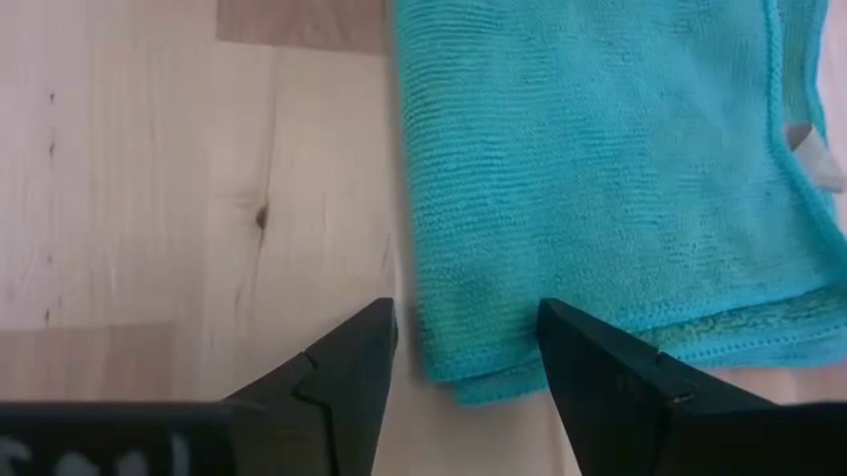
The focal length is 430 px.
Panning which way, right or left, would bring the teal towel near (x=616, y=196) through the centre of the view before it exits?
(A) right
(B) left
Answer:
(A) right
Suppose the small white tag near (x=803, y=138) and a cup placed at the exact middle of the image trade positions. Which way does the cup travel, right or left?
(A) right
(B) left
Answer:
(A) right
